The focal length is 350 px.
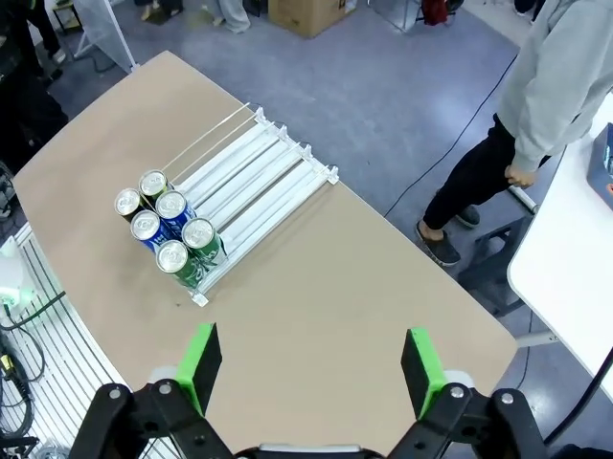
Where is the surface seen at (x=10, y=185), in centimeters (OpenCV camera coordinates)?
(-174.4, -30.3, 147.6)

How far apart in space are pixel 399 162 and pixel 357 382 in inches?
56.98

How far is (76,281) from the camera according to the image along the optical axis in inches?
24.52

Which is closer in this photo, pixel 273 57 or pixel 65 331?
pixel 65 331

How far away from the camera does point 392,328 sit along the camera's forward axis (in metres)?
0.618

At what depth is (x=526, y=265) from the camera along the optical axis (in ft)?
2.218

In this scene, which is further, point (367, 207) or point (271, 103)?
point (271, 103)

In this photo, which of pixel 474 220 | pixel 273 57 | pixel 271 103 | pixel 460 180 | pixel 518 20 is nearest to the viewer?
pixel 460 180

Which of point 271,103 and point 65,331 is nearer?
point 65,331

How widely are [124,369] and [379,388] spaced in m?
0.486

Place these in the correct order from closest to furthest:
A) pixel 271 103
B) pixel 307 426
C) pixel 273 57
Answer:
pixel 307 426 < pixel 271 103 < pixel 273 57

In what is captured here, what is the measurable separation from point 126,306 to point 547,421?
201.1 cm

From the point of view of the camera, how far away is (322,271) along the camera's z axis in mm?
652

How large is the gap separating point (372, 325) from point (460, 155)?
157.5cm

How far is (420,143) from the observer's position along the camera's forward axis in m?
1.844

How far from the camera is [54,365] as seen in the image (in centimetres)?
67.3

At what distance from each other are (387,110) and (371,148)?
31.5cm

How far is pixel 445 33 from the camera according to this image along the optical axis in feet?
7.364

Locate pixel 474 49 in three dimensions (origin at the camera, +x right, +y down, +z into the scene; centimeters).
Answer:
(133.2, -148.7, 220.9)

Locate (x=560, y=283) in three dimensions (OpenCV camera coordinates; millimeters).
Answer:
(613, 111, 664)

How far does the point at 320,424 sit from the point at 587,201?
92.0 centimetres

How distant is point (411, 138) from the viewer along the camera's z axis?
1.854 m

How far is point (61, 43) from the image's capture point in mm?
2089
